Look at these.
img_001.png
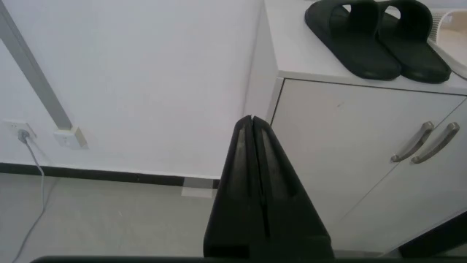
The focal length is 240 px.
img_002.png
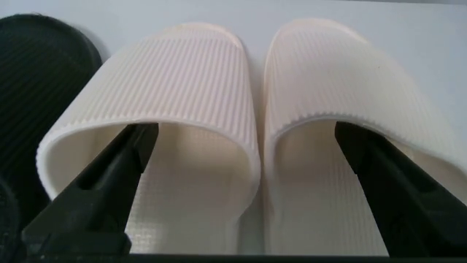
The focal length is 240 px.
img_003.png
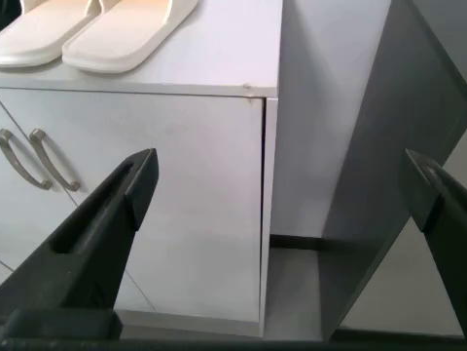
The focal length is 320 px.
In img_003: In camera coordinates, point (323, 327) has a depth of 32.8 inches.
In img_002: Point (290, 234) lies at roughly 5.7 inches from the camera.
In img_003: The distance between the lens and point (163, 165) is 15.3 inches.
